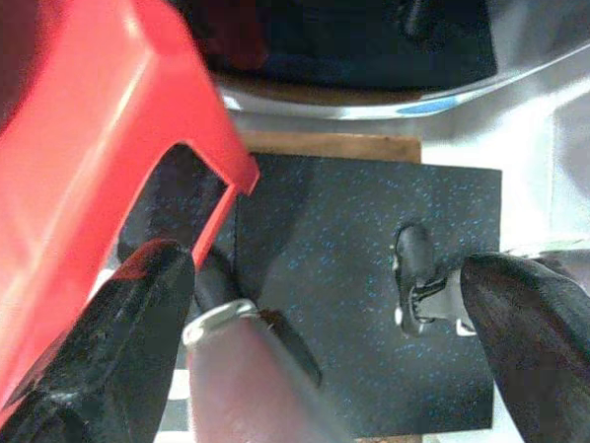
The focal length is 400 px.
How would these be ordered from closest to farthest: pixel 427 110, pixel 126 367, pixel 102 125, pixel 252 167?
1. pixel 126 367
2. pixel 102 125
3. pixel 252 167
4. pixel 427 110

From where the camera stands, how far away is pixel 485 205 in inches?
28.66

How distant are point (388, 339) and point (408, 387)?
3.85 inches

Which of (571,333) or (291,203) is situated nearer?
(571,333)

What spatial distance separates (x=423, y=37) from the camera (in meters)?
0.621

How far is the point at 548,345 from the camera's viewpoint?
0.226 ft

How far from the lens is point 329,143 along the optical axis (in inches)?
29.38

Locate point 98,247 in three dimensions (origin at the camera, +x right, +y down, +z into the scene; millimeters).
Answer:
(-112, 14, 225)

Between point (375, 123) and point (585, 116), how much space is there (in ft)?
1.100

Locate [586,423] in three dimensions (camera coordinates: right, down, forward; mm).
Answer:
(47, 33, 64)

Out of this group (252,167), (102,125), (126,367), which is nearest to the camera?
(126,367)

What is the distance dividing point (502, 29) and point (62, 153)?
2.001 ft

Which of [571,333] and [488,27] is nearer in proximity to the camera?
[571,333]

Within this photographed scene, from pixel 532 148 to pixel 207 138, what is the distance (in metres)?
0.595

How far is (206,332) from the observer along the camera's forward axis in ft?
1.028

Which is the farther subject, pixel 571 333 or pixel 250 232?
pixel 250 232

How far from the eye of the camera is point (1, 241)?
0.595ft

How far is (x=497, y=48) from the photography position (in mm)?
585

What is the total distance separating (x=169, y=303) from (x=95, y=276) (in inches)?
7.23

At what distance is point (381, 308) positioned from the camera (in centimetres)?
69.2

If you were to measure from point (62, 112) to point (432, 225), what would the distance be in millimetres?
628

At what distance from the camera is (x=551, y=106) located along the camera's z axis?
65.1 centimetres

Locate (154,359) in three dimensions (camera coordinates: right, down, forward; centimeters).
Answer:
(-2.6, 2.5, 7.2)
